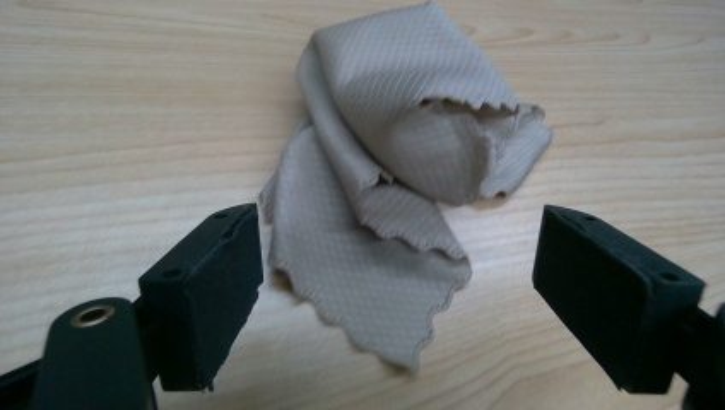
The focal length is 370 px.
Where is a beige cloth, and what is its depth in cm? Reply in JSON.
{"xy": [419, 134], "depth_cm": 12.8}
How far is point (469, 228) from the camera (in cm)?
15.9
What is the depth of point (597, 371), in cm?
13.4
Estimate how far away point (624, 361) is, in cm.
6.8
